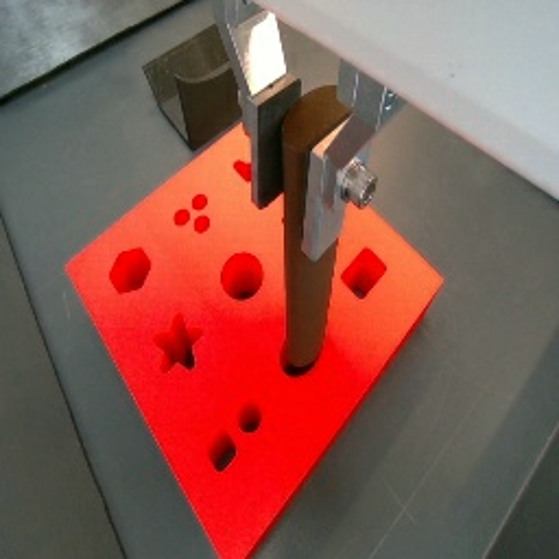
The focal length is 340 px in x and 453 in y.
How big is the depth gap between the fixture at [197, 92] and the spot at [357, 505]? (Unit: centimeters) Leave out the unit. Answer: 11.7
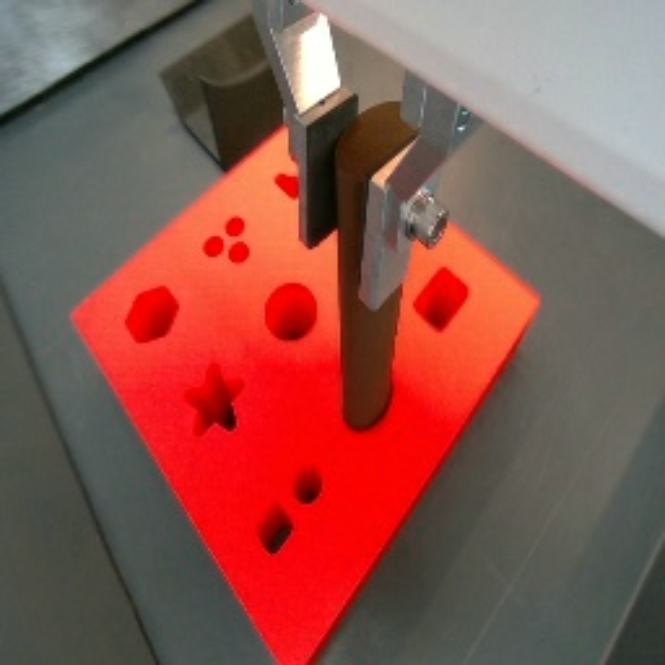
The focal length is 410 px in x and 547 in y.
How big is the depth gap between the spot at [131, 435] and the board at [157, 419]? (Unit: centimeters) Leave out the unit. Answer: 5.1
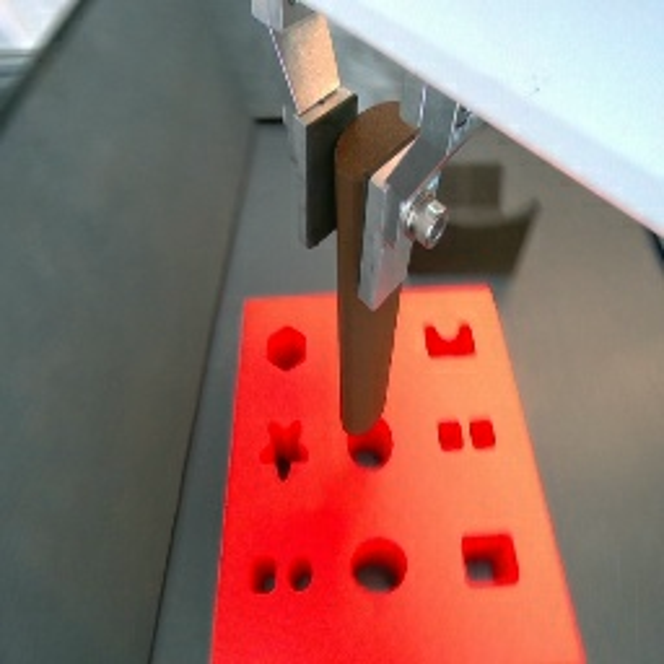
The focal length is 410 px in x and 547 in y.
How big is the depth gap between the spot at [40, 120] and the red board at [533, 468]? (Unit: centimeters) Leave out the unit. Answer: 4.9
